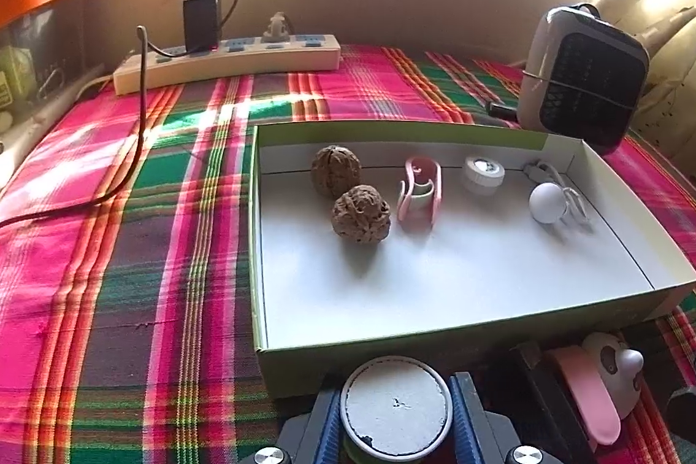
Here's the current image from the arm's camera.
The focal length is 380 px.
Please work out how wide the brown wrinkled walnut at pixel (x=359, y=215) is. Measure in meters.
0.027 m
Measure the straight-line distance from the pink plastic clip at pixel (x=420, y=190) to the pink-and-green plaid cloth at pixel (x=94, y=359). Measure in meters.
0.190 m
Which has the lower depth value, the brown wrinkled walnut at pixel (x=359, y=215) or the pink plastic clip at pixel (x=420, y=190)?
the brown wrinkled walnut
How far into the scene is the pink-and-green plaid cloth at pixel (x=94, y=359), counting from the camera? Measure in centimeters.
12.5 cm
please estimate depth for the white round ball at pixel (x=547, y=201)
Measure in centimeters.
21.7 cm
